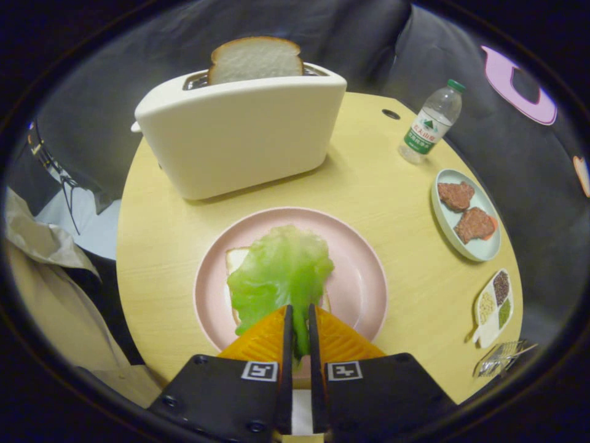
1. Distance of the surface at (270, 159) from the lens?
around 22.3 centimetres
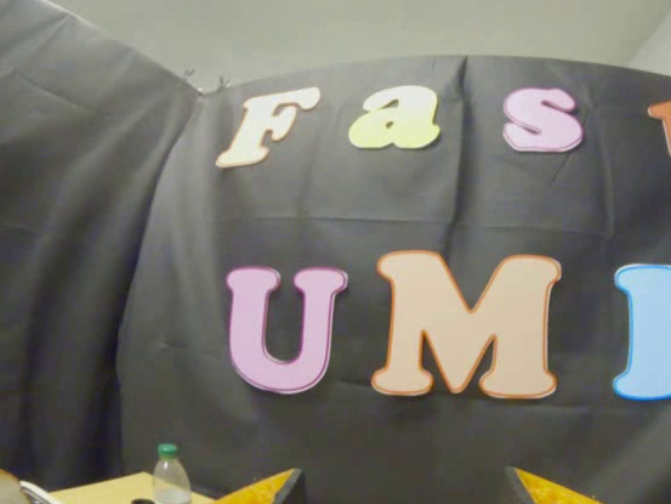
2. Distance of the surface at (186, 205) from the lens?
around 109.1 centimetres
